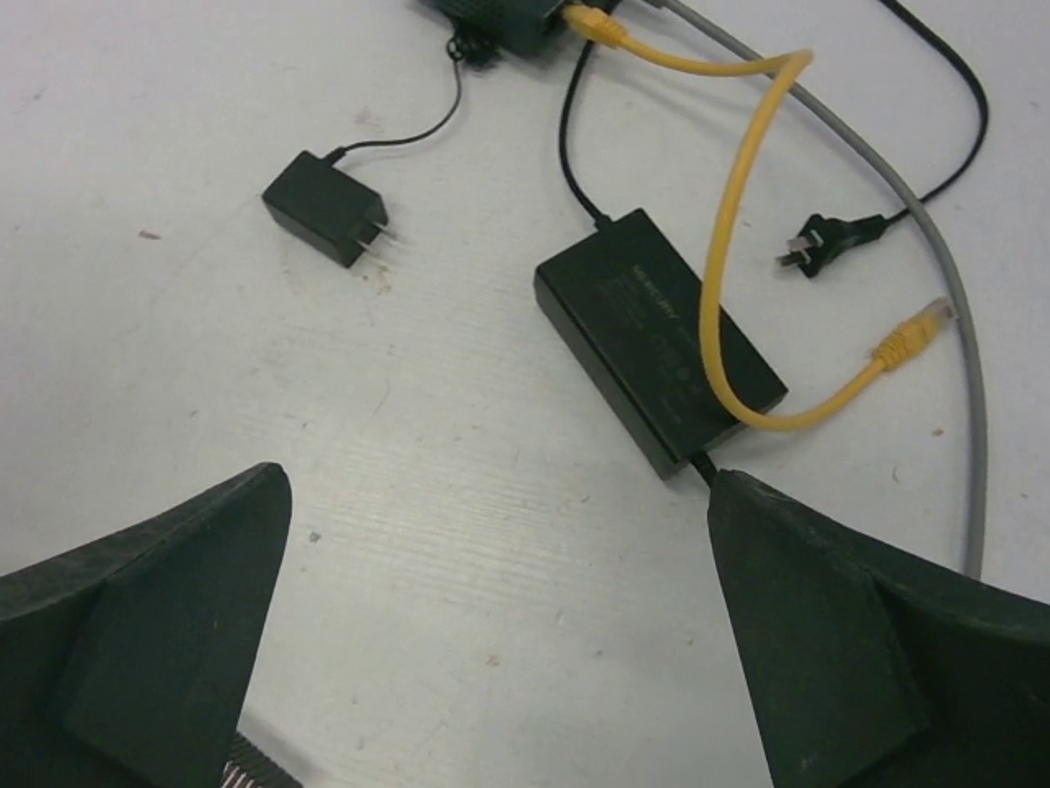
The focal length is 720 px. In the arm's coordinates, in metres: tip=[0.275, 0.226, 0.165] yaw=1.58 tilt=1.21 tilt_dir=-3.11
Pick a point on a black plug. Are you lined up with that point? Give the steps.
Black plug: pixel (330, 212)
Going straight down, the gripper lands at: (523, 564)
Error right in the picture ≈ -0.089 m
Error up in the picture ≈ 0.161 m
Picture right, in the arm's axes = (cos(yaw), sin(yaw)) = (cos(1.58), sin(1.58)) = (-0.009, 1.000)
Picture up, in the arm's axes = (-sin(yaw), cos(yaw)) = (-1.000, -0.009)
Move = error right × picture right + error up × picture up = -0.089 × (-0.009, 1.000) + 0.161 × (-1.000, -0.009) = (-0.160, -0.090) m
New position = tip + move = (0.275, 0.226) + (-0.160, -0.090) = (0.115, 0.136) m
Length of the move = √((-0.160)² + (-0.090)²) = 0.184 m
Lined up (within 0.02 m)? 0.184 ≥ 0.02, so no
